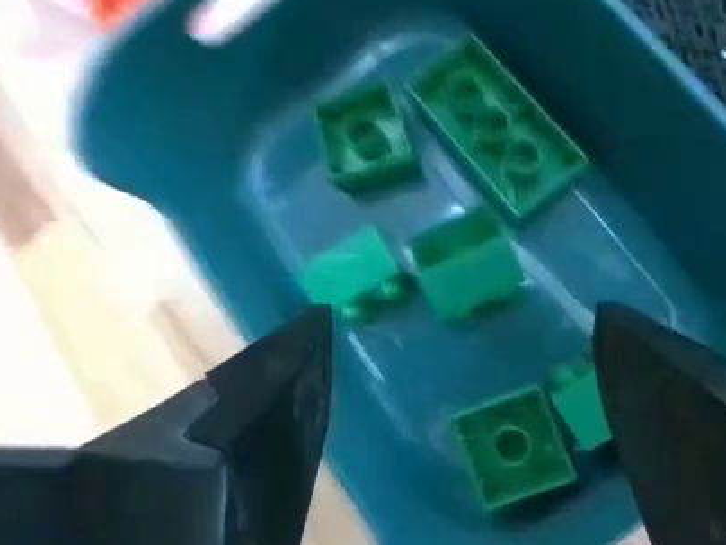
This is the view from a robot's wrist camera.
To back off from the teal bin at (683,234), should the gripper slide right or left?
Left.
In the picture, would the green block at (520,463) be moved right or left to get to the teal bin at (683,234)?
Right.
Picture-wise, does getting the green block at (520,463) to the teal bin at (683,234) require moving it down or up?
Up.
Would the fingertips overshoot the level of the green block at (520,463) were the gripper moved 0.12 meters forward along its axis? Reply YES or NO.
YES.
